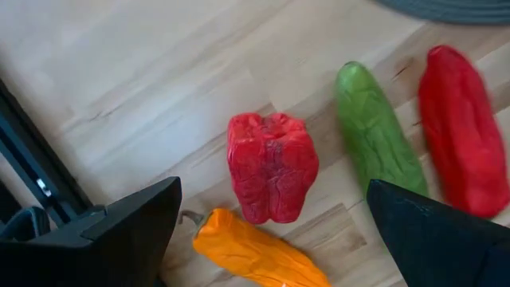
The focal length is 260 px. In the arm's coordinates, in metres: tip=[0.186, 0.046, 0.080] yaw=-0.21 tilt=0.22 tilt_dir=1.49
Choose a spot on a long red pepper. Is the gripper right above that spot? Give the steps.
Long red pepper: at (462, 131)
Where the gripper would land: (276, 168)
Error right in the picture ≈ 0.127 m
Error up in the picture ≈ 0.019 m
Picture right, in the arm's axes = (cos(yaw), sin(yaw)) = (cos(-0.21), sin(-0.21)) = (0.978, -0.208)
Picture up, in the arm's axes = (-sin(yaw), cos(yaw)) = (0.208, 0.978)
Move = error right × picture right + error up × picture up = 0.127 × (0.978, -0.208) + 0.019 × (0.208, 0.978) = (0.128, -0.008) m
Target = tip + move = (0.186, 0.046) + (0.128, -0.008) = (0.314, 0.038) m
Distance to move = √(0.128² + (-0.008)²) = 0.128 m
Lined up (within 0.02 m)? 0.128 ≥ 0.02, so no
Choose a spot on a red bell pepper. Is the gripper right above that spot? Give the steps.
Red bell pepper: at (271, 167)
Where the gripper would land: (276, 168)
Error right in the picture ≈ -0.003 m
Error up in the picture ≈ 0.000 m
Picture right, in the arm's axes = (cos(yaw), sin(yaw)) = (cos(-0.21), sin(-0.21)) = (0.978, -0.208)
Picture up, in the arm's axes = (-sin(yaw), cos(yaw)) = (0.208, 0.978)
Move = error right × picture right + error up × picture up = -0.003 × (0.978, -0.208) + 0.000 × (0.208, 0.978) = (-0.003, 0.001) m
Target = tip + move = (0.186, 0.046) + (-0.003, 0.001) = (0.183, 0.047) m
Distance to move = √((-0.003)² + 0.001²) = 0.003 m
Lined up (within 0.02 m)? 0.003 < 0.02, so yes
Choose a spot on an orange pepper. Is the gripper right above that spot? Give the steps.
Orange pepper: at (249, 255)
Where the gripper would land: (276, 168)
Error right in the picture ≈ -0.018 m
Error up in the picture ≈ -0.072 m
Picture right, in the arm's axes = (cos(yaw), sin(yaw)) = (cos(-0.21), sin(-0.21)) = (0.978, -0.208)
Picture up, in the arm's axes = (-sin(yaw), cos(yaw)) = (0.208, 0.978)
Move = error right × picture right + error up × picture up = -0.018 × (0.978, -0.208) + (-0.072) × (0.208, 0.978) = (-0.033, -0.067) m
Target = tip + move = (0.186, 0.046) + (-0.033, -0.067) = (0.153, -0.021) m
Distance to move = √((-0.033)² + (-0.067)²) = 0.075 m
Lined up (within 0.02 m)? 0.075 ≥ 0.02, so no
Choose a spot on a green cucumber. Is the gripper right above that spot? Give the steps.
Green cucumber: at (374, 131)
Where the gripper would land: (276, 168)
Error right in the picture ≈ 0.065 m
Error up in the picture ≈ 0.020 m
Picture right, in the arm's axes = (cos(yaw), sin(yaw)) = (cos(-0.21), sin(-0.21)) = (0.978, -0.208)
Picture up, in the arm's axes = (-sin(yaw), cos(yaw)) = (0.208, 0.978)
Move = error right × picture right + error up × picture up = 0.065 × (0.978, -0.208) + 0.020 × (0.208, 0.978) = (0.068, 0.006) m
Target = tip + move = (0.186, 0.046) + (0.068, 0.006) = (0.254, 0.052) m
Distance to move = √(0.068² + 0.006²) = 0.068 m
Lined up (within 0.02 m)? 0.068 ≥ 0.02, so no
